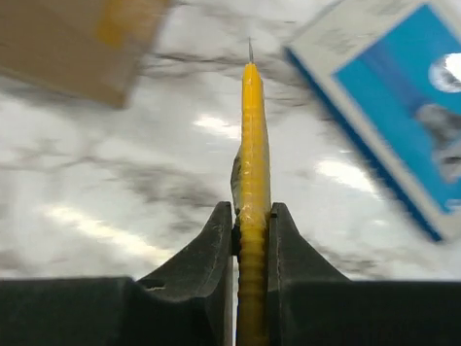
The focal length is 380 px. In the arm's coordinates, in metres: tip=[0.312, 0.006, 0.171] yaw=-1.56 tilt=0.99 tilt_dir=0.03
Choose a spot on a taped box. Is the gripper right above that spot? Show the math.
Taped box: pixel (61, 5)
Spot straight below the gripper: (255, 212)
Gap right in the image ≈ -0.112 m
Gap up in the image ≈ 0.117 m
Image right, in the arm's axes = (cos(yaw), sin(yaw)) = (cos(-1.56), sin(-1.56)) = (0.011, -1.000)
Image up, in the arm's axes = (-sin(yaw), cos(yaw)) = (1.000, 0.011)
Move = gap right × image right + gap up × image up = -0.112 × (0.011, -1.000) + 0.117 × (1.000, 0.011) = (0.116, 0.113) m
New position = tip + move = (0.312, 0.006) + (0.116, 0.113) = (0.428, 0.119) m
Length of the move = √(0.116² + 0.113²) = 0.162 m
Lined up (within 0.02 m)? 0.162 ≥ 0.02, so no
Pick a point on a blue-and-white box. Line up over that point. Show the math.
Blue-and-white box: pixel (440, 119)
Spot straight below the gripper: (255, 212)
Gap right in the image ≈ 0.127 m
Gap up in the image ≈ 0.065 m
Image right, in the arm's axes = (cos(yaw), sin(yaw)) = (cos(-1.56), sin(-1.56)) = (0.011, -1.000)
Image up, in the arm's axes = (-sin(yaw), cos(yaw)) = (1.000, 0.011)
Move = gap right × image right + gap up × image up = 0.127 × (0.011, -1.000) + 0.065 × (1.000, 0.011) = (0.066, -0.126) m
New position = tip + move = (0.312, 0.006) + (0.066, -0.126) = (0.378, -0.120) m
Length of the move = √(0.066² + (-0.126)²) = 0.142 m
Lined up before moving (within 0.02 m)? 0.142 ≥ 0.02, so no
